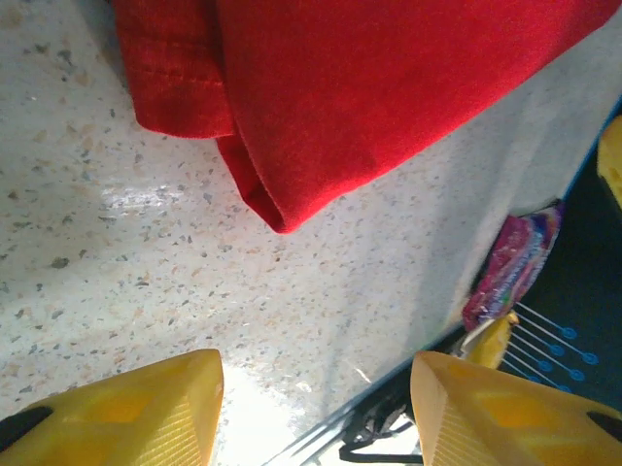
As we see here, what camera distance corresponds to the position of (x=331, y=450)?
0.34 m

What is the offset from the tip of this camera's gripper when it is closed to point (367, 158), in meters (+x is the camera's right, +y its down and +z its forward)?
(0.014, -0.055, 0.012)

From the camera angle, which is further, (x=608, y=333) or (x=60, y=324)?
(x=608, y=333)

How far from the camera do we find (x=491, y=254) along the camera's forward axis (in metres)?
0.36

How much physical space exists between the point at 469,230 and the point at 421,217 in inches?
3.67

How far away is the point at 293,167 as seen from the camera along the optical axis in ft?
0.31

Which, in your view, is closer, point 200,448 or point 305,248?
point 200,448

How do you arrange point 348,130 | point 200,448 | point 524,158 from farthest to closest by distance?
point 524,158 > point 348,130 > point 200,448

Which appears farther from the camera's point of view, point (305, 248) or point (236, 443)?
point (236, 443)

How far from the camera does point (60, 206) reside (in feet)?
0.29

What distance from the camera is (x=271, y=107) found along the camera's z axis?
0.09 meters

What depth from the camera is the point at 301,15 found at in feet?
0.26

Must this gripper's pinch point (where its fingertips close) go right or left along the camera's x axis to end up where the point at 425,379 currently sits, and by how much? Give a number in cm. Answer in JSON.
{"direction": "right", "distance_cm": 2.4}

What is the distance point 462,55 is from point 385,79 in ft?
0.10

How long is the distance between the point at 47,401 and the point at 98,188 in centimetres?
4.9

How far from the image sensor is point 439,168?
21.0 centimetres

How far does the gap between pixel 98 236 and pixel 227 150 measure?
0.04m

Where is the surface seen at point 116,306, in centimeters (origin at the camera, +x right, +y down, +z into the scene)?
(-5.8, 2.2, 11.3)

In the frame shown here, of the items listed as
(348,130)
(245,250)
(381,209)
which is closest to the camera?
(348,130)

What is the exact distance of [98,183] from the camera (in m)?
0.09

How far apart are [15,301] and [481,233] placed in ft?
1.03

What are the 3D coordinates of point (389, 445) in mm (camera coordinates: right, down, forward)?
(86, 235, 414)

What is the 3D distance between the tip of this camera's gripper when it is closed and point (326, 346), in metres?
0.14

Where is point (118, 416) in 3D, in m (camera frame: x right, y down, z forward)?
(-0.037, 0.035, 0.071)

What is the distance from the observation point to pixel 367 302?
0.764 feet

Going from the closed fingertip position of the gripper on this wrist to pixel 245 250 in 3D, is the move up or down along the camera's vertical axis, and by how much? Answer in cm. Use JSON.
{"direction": "up", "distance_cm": 2.8}

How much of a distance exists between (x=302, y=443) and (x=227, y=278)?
0.20 meters
